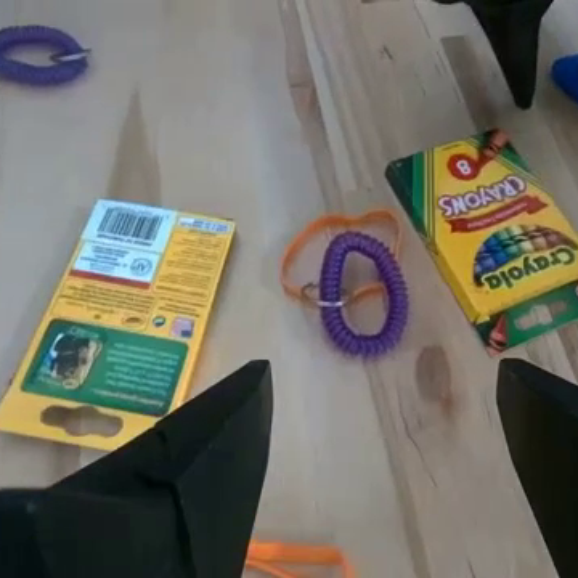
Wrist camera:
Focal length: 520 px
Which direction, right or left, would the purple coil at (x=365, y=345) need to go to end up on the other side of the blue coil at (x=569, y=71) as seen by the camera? right
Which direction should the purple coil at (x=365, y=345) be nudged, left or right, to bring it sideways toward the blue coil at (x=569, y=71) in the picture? right
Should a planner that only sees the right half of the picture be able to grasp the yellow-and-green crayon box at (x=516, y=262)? yes
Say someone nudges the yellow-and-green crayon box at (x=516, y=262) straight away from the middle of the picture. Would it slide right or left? right
